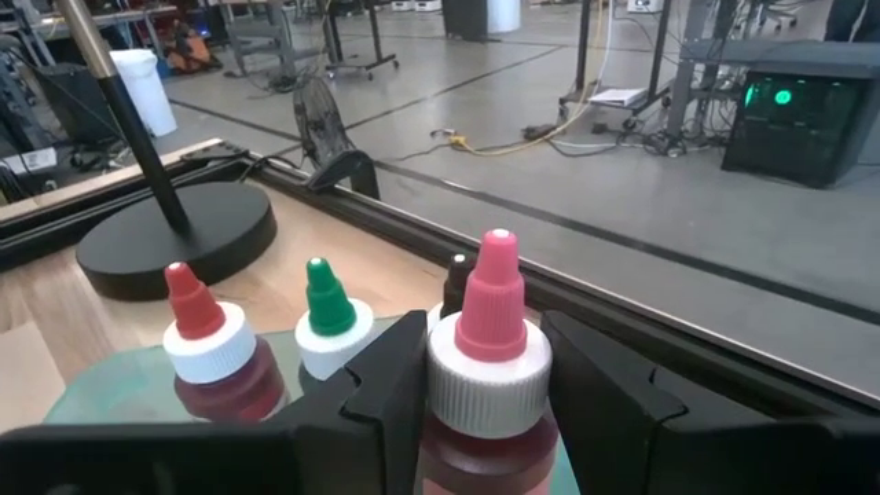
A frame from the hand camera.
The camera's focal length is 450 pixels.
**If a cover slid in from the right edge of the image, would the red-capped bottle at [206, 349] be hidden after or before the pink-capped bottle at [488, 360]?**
after

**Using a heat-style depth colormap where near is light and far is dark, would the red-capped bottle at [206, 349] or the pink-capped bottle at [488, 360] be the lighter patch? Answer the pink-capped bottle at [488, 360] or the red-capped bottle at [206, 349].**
the pink-capped bottle

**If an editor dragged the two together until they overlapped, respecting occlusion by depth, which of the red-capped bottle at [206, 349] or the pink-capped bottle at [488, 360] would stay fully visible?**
the pink-capped bottle

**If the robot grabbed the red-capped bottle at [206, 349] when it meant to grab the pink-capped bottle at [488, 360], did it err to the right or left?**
left

